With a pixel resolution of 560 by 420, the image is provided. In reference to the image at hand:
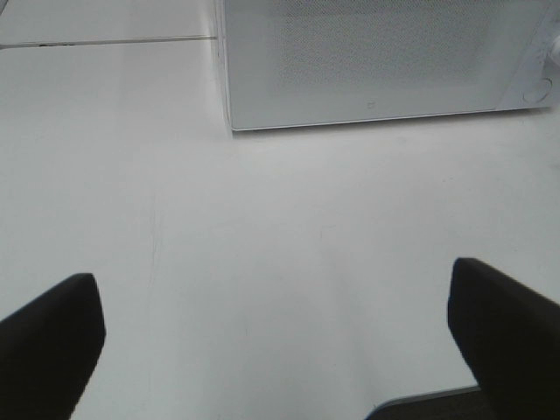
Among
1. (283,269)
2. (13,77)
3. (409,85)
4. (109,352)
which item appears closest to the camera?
(109,352)

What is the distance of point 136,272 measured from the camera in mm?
424

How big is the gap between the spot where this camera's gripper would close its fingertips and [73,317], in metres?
0.052

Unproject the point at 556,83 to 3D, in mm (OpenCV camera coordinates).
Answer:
(353, -136, 552)

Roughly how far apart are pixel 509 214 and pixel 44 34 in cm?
73.1

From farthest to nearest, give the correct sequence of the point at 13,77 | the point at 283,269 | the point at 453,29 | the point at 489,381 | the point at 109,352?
the point at 13,77 > the point at 453,29 > the point at 283,269 > the point at 109,352 > the point at 489,381

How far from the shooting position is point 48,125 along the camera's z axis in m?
0.564

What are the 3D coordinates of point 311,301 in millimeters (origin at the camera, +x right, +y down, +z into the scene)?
(32, 104, 407)

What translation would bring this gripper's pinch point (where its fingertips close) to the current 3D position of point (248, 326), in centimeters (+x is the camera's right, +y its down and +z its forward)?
(-2.6, 9.0, 26.8)

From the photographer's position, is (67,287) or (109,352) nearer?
(67,287)

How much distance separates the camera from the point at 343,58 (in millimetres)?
478

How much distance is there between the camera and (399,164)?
20.85 inches

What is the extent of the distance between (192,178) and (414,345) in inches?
11.62

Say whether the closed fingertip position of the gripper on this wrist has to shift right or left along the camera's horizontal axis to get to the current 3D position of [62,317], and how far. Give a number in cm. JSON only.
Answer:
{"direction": "left", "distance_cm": 5.0}

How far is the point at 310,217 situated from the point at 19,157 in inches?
14.01

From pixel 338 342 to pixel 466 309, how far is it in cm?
28.8

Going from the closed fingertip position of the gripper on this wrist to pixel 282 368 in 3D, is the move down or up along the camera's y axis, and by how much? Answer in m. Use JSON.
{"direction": "down", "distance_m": 0.118}

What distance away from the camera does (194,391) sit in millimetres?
352

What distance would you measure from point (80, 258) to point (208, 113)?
253 mm

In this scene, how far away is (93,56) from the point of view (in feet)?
2.204

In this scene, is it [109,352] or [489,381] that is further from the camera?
[109,352]

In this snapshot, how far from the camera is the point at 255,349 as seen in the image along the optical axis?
0.376 metres

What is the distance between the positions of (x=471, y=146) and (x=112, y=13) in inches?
24.64

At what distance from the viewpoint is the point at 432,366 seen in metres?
0.370

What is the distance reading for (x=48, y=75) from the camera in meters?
0.635

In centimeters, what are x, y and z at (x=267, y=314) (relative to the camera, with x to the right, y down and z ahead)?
(-1.0, 11.3, 39.7)
